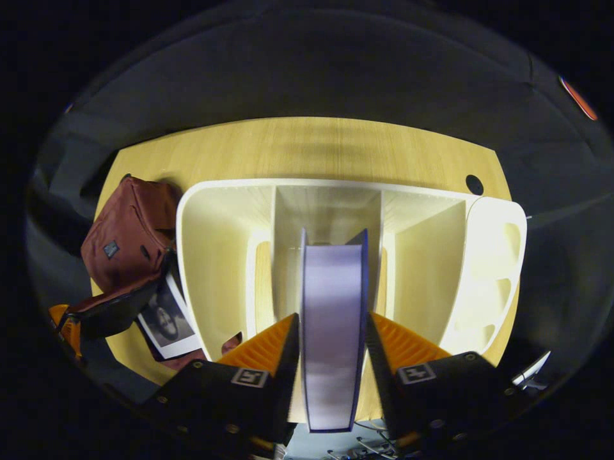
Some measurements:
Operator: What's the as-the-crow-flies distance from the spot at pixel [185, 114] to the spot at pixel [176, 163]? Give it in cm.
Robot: Close to 13.2 centimeters.
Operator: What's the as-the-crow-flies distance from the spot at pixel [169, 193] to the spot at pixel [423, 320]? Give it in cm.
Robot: Close to 44.1 centimeters.
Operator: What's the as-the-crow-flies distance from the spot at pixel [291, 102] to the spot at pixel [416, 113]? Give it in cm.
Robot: Close to 23.8 centimeters.
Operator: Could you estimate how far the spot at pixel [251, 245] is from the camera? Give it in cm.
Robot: Its depth is about 30.9 centimeters.
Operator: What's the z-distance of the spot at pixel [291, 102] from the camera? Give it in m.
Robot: Roughly 0.313 meters.
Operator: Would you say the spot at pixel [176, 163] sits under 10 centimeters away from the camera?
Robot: no
